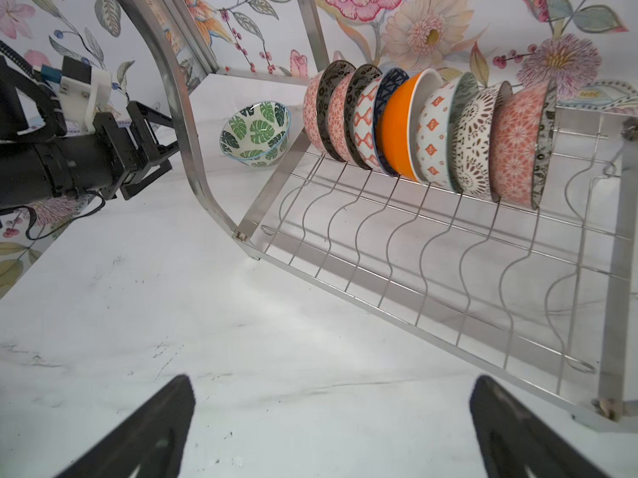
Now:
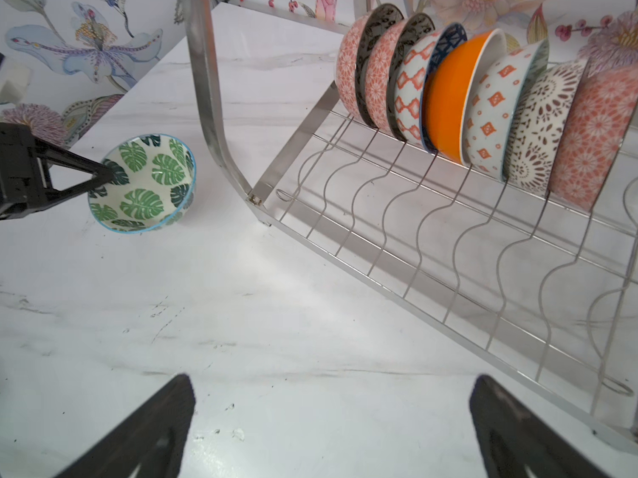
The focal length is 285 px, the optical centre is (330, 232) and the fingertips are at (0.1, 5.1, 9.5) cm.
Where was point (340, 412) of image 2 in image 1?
[332, 427]
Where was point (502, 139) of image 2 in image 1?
[443, 156]
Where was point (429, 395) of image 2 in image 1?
[415, 399]
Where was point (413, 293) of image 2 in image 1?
[386, 302]
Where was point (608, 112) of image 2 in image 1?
[523, 123]
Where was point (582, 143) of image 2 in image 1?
[508, 151]
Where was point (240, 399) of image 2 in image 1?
[238, 426]
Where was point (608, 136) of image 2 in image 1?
[526, 142]
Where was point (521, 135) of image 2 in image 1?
[459, 151]
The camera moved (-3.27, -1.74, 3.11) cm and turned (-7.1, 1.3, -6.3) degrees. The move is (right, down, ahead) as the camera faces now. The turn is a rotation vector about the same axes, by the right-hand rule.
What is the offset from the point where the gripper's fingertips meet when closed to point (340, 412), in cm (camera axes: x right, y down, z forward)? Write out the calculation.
Match in image 1: (332, 427)
Lens distortion: small
Corrected for the turn = (332, 427) rotated by (7.1, -1.3, 6.3) degrees = (308, 378)
Parallax in y = 378 − 412 = -34 px
Pixels from centre = 378 − 232 = 146 px
Depth = (focal length × move down − pixels from centre × move ahead) / parallax = (285 × (-1.74) − 146 × 3.11) / (-34) = (-495.9 − 454.06) / (-34) = -949.96 / (-34) = 27.9 cm
Right of the camera ≈ 1.0 cm
Down from the camera ≈ 16.5 cm
Offset = (right, down, depth) − fingertips = (1.0, 16.5, 27.9) − (0.1, 5.1, 9.5) = (0.9, 11.4, 18.4) cm
Between the fingers? no
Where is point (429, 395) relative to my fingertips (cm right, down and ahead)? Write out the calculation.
Match in image 1: (415, 399)
Lens distortion: small
Corrected for the turn = (415, 399) rotated by (7.1, -1.3, 6.3) degrees = (387, 361)
Parallax in x = 387 − 429 = -42 px
Pixels from centre = 387 − 330 = 57 px
Depth = (focal length × move right − pixels from centre × move ahead) / parallax = (285 × (-3.27) − 57 × 3.11) / (-42) = (-931.95 − 177.27) / (-42) = -1109.22 / (-42) = 26.4 cm
Right of the camera ≈ 9.2 cm
Down from the camera ≈ 14.1 cm
Offset = (right, down, depth) − fingertips = (9.2, 14.1, 26.4) − (0.1, 5.1, 9.5) = (9.1, 9.0, 16.9) cm
Between the fingers? no
